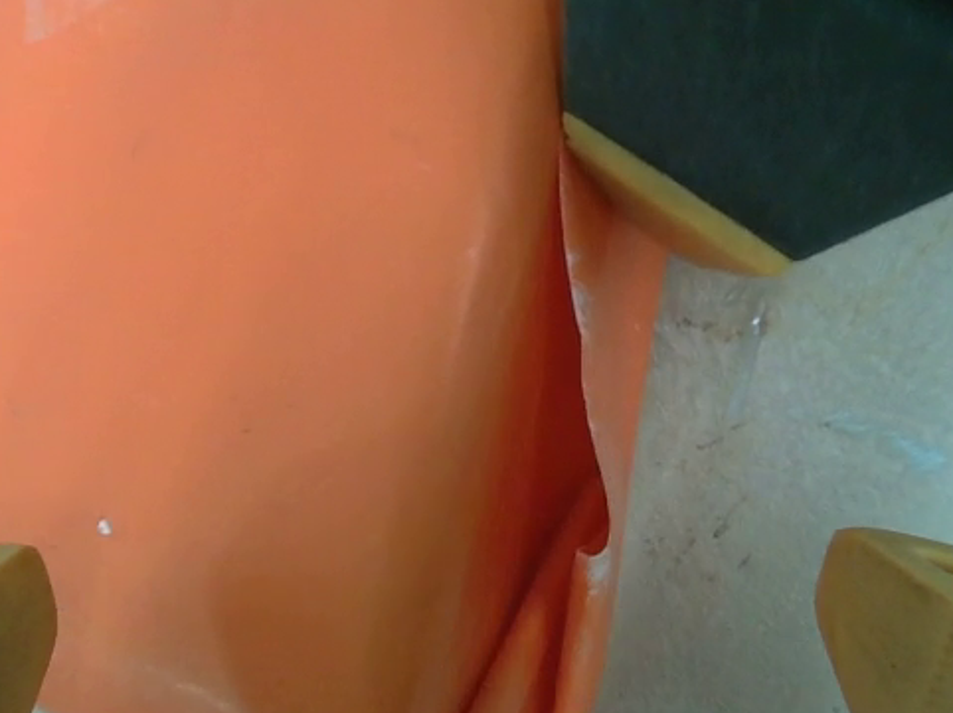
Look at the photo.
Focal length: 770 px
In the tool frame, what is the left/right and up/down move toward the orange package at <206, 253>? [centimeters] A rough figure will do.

4 centimeters to the left, then 2 centimeters up

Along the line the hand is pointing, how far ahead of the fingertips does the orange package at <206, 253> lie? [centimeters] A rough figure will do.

4 centimeters

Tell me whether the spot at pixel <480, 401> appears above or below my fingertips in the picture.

Above

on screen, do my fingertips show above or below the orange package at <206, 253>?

Below

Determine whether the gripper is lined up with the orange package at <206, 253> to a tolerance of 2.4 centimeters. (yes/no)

No

